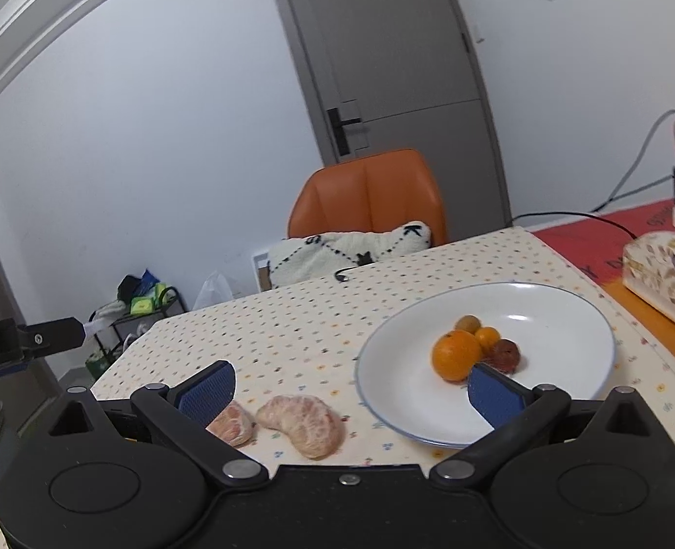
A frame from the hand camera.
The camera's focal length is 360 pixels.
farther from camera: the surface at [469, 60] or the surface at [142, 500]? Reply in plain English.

Between the surface at [469, 60] and the surface at [142, 500], the greater distance from the camera belongs to the surface at [469, 60].

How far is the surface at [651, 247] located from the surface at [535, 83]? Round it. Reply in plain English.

The surface at [651, 247] and the surface at [535, 83] sit about 113 centimeters from each other.

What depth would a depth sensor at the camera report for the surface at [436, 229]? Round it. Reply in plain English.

The depth of the surface at [436, 229] is 87 centimeters.

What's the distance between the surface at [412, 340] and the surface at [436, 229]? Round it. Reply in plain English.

The segment joining the surface at [412, 340] and the surface at [436, 229] has a length of 59 centimeters.

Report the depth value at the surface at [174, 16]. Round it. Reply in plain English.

From the viewpoint of this photo, the surface at [174, 16] is 144 centimeters away.

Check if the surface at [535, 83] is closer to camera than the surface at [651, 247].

No

